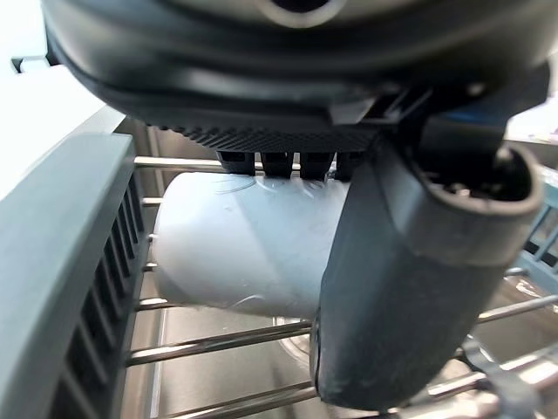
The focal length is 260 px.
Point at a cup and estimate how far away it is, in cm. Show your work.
Pixel: (236, 243)
Endpoints: (241, 312), (253, 182)
Apparent size = sqrt((253 - 241)**2 + (312 - 182)**2) = 131 px
Physical size ~ 5.0 cm
Depth = focal length * physical size / apparent size = 260 * 5.0 / 131 = 9.9 cm
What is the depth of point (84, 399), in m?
0.068
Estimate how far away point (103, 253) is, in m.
0.091
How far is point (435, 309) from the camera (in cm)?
5.7
